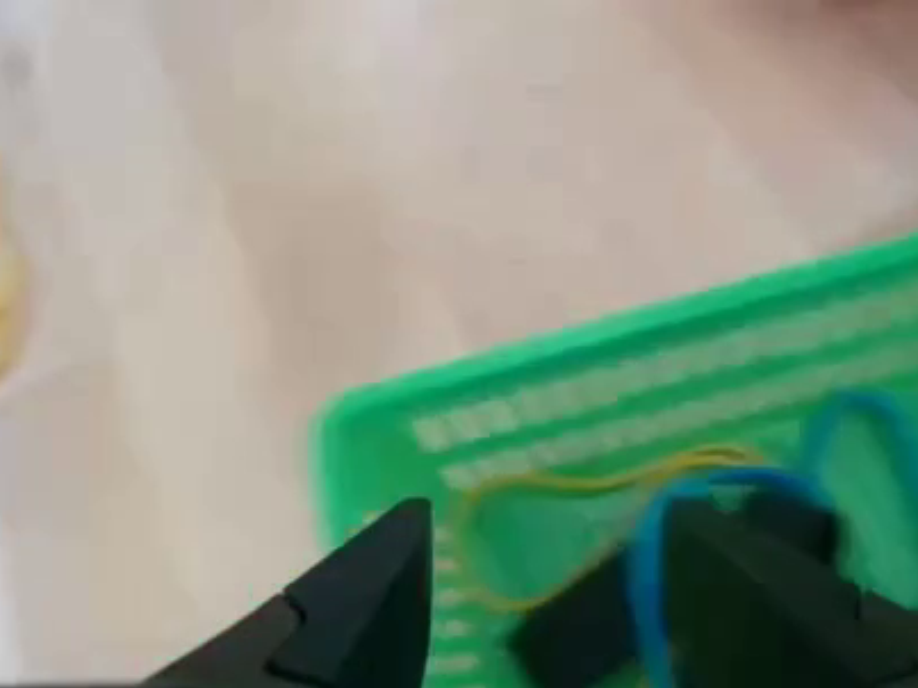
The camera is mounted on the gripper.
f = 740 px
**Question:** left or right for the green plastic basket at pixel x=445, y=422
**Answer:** Left

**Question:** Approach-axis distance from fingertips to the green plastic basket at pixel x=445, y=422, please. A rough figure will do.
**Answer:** 4 centimeters

